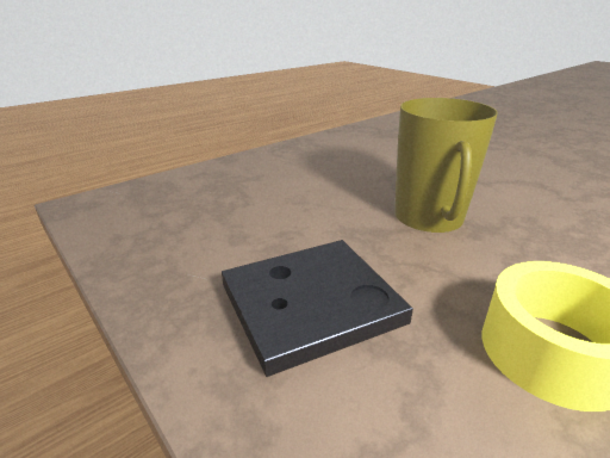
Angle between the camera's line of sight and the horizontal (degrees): 31
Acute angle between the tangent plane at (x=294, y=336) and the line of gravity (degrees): 90
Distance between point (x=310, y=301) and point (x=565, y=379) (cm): 18.0
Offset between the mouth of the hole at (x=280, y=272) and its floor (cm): 0.8
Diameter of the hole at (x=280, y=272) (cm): 2.0
